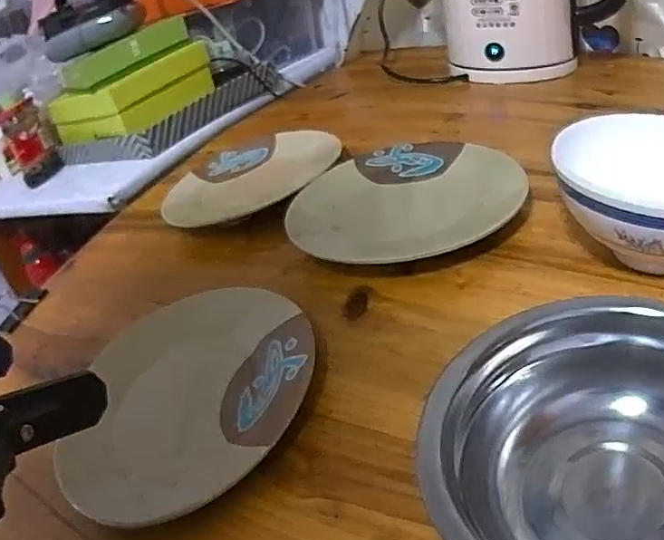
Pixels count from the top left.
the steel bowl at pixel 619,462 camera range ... 0.17m
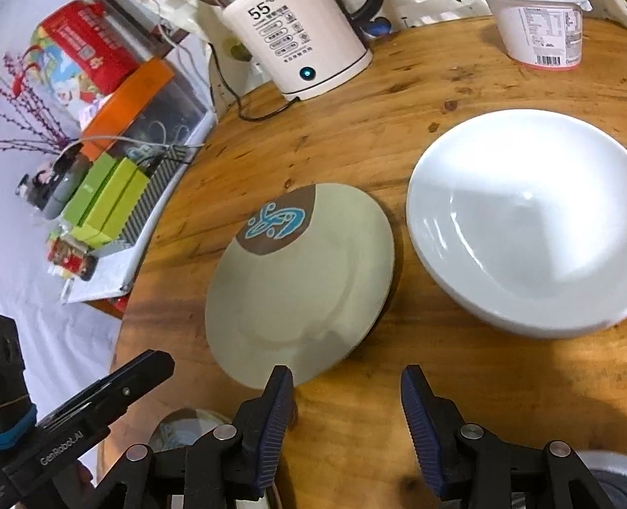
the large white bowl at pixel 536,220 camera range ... 0.12m
